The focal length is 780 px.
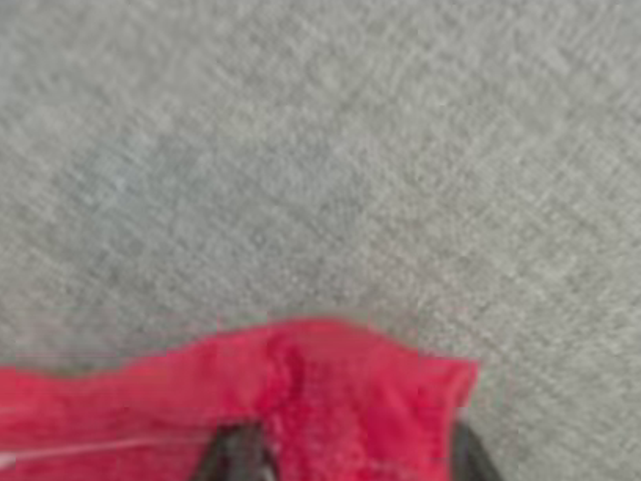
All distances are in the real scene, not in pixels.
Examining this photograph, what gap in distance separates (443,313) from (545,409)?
17mm

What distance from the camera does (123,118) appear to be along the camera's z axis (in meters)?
0.094

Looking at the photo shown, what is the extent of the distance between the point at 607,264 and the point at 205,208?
4.9 cm

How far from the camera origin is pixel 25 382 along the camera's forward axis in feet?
0.291

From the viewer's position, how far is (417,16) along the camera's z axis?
96 mm

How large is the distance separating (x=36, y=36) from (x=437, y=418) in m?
0.064

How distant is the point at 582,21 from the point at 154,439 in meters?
0.071

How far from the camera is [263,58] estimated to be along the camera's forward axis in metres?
0.095

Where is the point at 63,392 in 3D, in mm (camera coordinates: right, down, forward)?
(-30, 18, 88)

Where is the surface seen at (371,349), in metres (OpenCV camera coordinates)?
(0.006, 0.013, 0.090)

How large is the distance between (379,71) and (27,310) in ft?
0.166

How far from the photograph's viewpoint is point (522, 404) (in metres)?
0.093

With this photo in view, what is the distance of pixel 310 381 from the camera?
0.088 metres

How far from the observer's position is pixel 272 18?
95 mm

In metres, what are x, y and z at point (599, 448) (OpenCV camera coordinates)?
(0.035, 0.026, 0.093)

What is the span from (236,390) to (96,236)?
0.025 meters

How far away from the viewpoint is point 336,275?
0.307ft

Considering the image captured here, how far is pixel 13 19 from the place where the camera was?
3.72 inches
